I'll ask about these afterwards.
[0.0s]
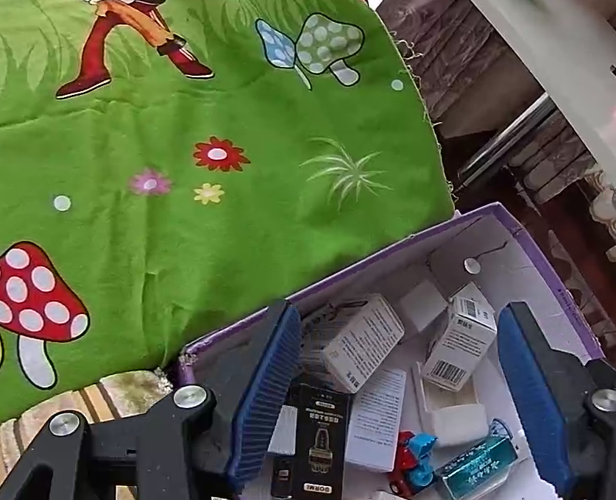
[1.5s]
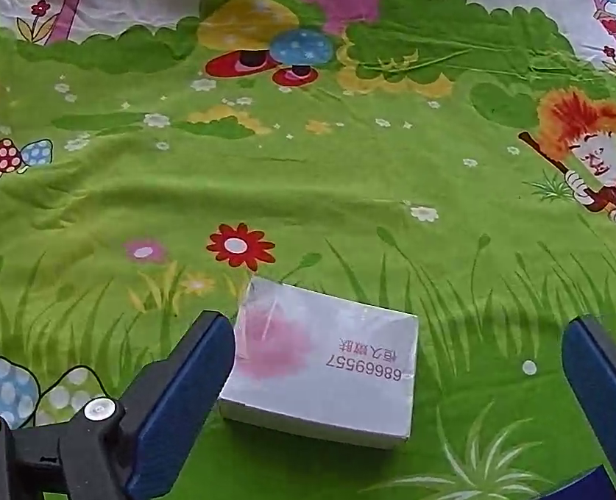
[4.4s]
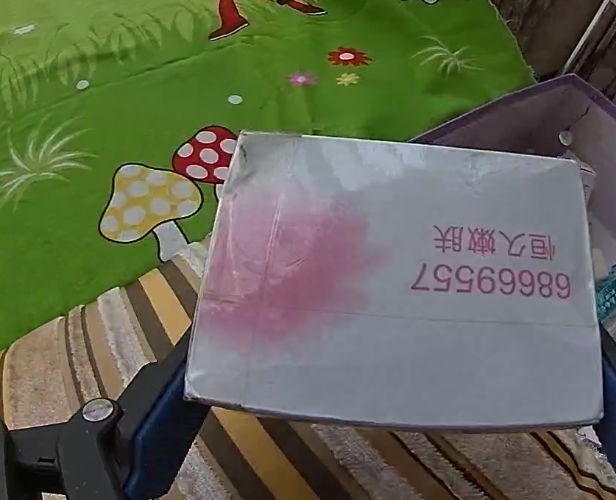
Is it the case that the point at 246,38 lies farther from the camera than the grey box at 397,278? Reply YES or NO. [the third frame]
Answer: YES
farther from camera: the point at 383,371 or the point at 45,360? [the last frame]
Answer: the point at 45,360
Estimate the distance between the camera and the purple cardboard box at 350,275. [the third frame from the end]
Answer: 29.1 cm
